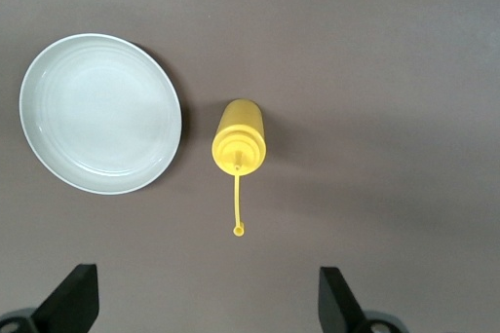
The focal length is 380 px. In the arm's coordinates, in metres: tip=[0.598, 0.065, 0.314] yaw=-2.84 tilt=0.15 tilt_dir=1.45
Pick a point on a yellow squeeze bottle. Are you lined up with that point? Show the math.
Yellow squeeze bottle: at (238, 148)
Spot straight below the gripper: (234, 161)
Offset right in the image ≈ 0.003 m
Offset up in the image ≈ 0.012 m
Image right, in the arm's axes = (cos(yaw), sin(yaw)) = (cos(-2.84), sin(-2.84)) = (-0.955, -0.297)
Image up, in the arm's axes = (-sin(yaw), cos(yaw)) = (0.297, -0.955)
Move = offset right × image right + offset up × image up = 0.003 × (-0.955, -0.297) + 0.012 × (0.297, -0.955) = (0.001, -0.012) m
Goal = tip + move = (0.598, 0.065) + (0.001, -0.012) = (0.599, 0.053) m
Length of the move = √(0.001² + (-0.012)²) = 0.012 m
Lined up (within 0.02 m)? 0.012 < 0.02, so yes
